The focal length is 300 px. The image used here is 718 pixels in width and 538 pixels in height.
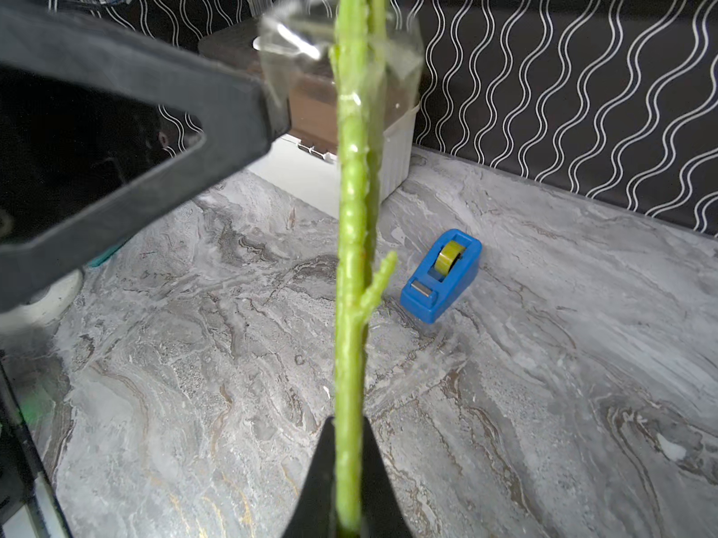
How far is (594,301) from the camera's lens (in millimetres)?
394

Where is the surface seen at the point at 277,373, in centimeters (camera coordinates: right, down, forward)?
(-10.0, 11.7, 36.1)

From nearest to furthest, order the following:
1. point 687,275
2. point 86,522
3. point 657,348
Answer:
point 86,522 < point 657,348 < point 687,275

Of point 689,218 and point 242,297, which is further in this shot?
point 689,218

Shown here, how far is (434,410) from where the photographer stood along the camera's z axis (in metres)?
0.328

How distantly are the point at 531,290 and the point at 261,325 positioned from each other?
363 mm

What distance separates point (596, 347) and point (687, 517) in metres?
0.143

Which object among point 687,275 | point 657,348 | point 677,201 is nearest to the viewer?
point 657,348

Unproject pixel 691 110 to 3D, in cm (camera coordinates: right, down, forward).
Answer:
(43.6, -19.4, 40.9)

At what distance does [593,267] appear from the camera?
427 millimetres

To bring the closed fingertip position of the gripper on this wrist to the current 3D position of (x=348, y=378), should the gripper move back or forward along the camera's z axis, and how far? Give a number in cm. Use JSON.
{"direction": "back", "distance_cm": 3.3}

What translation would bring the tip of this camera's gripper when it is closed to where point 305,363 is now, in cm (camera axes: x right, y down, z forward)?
(-6.3, 5.8, 27.0)

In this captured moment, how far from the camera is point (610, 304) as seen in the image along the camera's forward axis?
1.282 feet

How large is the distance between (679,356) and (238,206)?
0.646 meters

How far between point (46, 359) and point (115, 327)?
89 millimetres

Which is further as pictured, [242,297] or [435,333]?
[242,297]

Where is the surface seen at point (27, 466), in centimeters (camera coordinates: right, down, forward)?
(-36.0, 20.1, 31.5)

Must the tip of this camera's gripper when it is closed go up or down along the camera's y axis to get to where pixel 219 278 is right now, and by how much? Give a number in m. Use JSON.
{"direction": "up", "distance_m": 0.036}

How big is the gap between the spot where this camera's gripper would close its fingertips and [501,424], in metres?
0.282

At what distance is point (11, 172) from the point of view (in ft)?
0.259

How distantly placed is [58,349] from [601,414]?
2.188ft

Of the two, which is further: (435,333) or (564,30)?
(564,30)

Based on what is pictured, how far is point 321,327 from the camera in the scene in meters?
0.394

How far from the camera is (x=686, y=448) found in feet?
0.969

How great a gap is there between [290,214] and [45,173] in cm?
45.8

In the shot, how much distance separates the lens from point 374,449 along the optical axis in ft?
0.262

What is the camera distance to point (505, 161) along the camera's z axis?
0.575 metres
